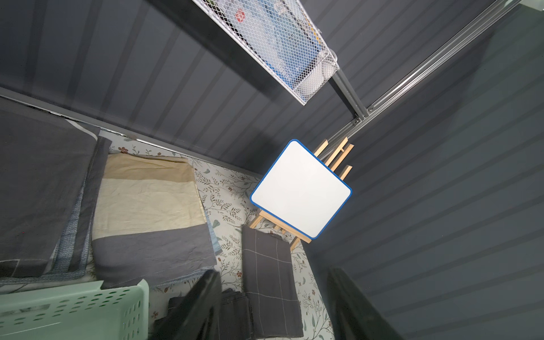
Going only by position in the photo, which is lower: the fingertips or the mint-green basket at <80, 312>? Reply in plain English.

The mint-green basket at <80, 312> is lower in the photo.

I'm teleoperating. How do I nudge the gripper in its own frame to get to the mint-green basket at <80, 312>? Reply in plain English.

Measured from the fingertips in gripper coordinates, the mint-green basket at <80, 312> lies 26.1 cm left, 19.2 cm down and 8.7 cm forward.

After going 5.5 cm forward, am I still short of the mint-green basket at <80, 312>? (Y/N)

Y

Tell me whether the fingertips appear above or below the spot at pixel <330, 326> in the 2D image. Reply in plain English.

The fingertips appear above the spot at pixel <330, 326> in the 2D image.

